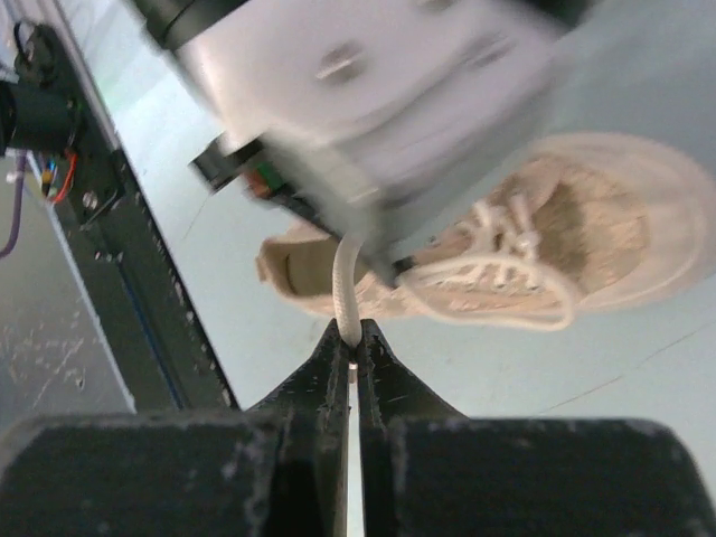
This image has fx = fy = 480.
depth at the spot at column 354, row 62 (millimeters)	70
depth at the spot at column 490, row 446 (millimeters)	33
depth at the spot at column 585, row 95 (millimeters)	271
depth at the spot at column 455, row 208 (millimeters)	85
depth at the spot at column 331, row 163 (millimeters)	71
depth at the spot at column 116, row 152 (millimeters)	453
